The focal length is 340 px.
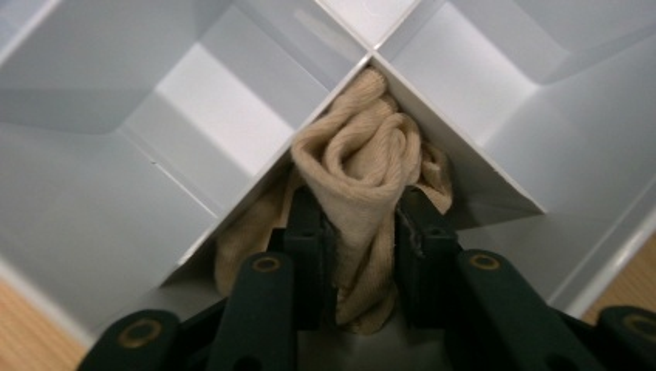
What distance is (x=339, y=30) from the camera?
0.272 ft

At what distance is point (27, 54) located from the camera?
0.080 metres

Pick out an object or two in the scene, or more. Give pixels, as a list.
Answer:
- bunched beige cloth (364, 170)

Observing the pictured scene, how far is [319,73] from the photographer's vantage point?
0.125 m

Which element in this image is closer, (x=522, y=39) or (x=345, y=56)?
(x=345, y=56)

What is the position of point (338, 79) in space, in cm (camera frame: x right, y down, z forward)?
(0.4, -3.7, 11.8)

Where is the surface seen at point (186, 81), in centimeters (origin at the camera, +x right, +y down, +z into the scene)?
(-5.6, -4.1, 13.2)

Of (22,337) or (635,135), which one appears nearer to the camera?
(635,135)

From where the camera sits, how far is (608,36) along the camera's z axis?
0.118m

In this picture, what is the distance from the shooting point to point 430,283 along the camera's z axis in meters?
0.069

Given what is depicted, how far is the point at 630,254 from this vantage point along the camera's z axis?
2.41 inches

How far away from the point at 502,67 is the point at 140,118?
14.7 cm

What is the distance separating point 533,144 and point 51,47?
151mm

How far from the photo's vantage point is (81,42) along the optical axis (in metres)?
0.089

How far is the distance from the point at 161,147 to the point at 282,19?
6.9cm

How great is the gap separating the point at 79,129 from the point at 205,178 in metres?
0.044

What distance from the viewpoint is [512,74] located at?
13.7cm
